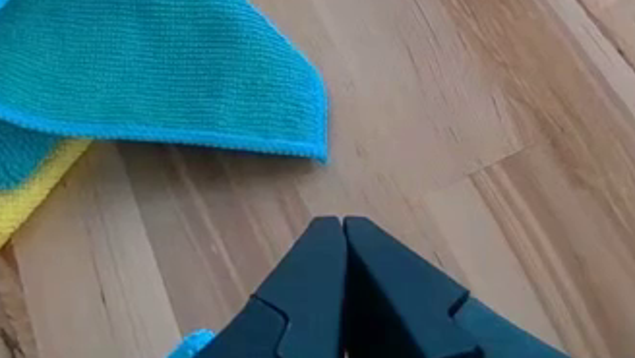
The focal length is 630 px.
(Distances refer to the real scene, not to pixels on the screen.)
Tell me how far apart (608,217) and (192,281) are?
0.438 feet

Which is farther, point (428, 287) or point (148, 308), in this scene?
point (148, 308)

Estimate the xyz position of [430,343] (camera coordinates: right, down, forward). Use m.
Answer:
(0.011, 0.017, 0.066)

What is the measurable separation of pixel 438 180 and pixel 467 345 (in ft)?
0.488

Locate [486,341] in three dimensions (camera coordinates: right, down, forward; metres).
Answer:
(0.017, 0.016, 0.066)

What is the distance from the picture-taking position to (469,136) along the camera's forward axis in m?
0.216

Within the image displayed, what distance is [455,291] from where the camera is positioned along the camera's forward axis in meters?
0.078

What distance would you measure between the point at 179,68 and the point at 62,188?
0.062 m

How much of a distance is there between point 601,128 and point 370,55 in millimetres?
82

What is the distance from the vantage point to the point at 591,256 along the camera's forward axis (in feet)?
0.654

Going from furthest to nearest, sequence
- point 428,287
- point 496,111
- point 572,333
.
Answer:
point 496,111 > point 572,333 > point 428,287

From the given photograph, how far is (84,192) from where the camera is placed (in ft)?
0.709

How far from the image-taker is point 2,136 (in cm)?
19.0

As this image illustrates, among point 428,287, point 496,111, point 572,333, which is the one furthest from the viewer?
point 496,111

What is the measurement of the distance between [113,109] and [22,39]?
0.115ft

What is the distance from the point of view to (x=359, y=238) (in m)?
0.096

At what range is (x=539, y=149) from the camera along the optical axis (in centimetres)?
21.3

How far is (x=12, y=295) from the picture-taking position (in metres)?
0.204

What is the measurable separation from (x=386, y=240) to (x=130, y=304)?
130mm

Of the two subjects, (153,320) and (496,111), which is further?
(496,111)

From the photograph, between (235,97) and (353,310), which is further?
(235,97)

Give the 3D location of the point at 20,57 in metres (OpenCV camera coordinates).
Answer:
(-0.092, -0.038, 0.188)

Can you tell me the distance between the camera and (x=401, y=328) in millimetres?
70
